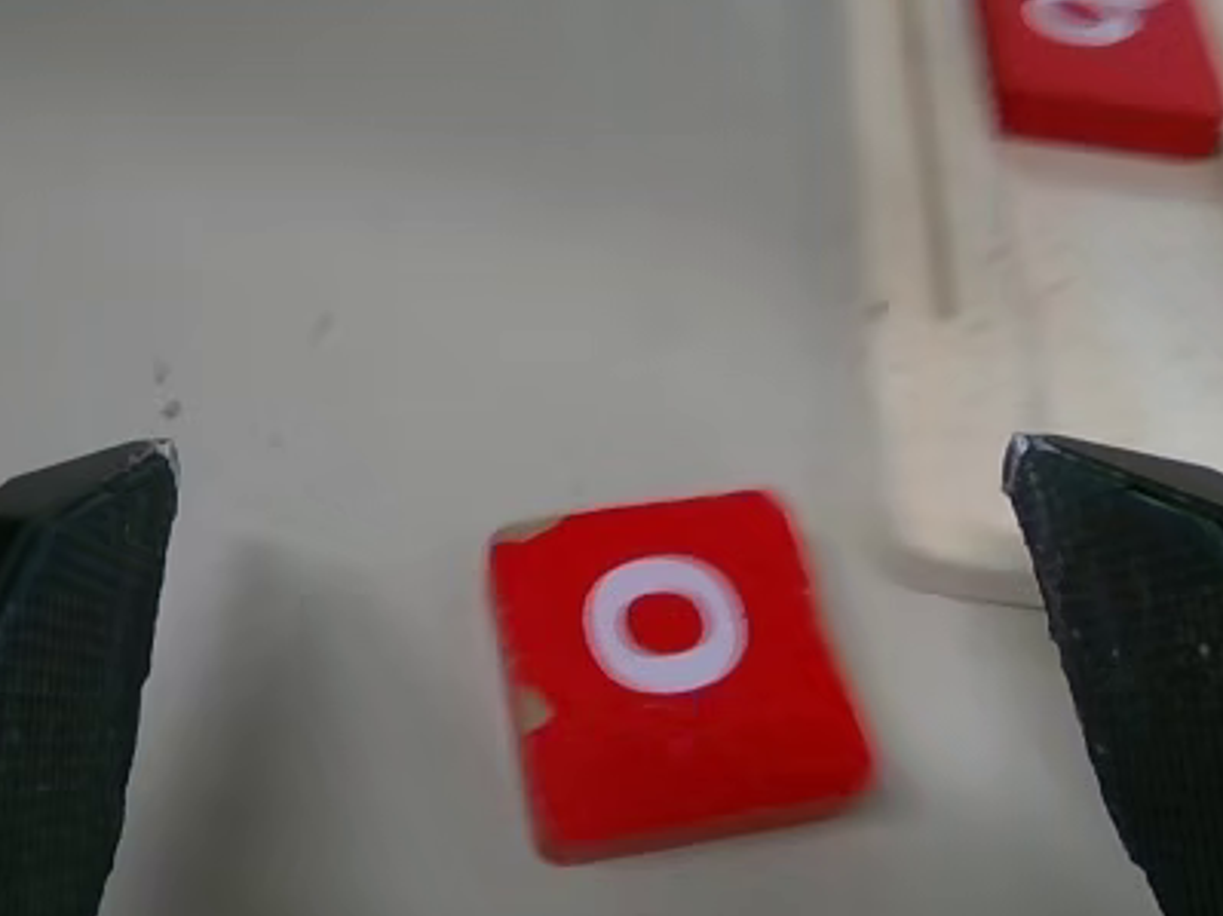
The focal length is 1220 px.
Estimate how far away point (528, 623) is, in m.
0.110
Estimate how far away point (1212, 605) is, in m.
0.074
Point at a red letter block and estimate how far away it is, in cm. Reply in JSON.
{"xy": [675, 687], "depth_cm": 10.6}
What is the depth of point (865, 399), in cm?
13.5
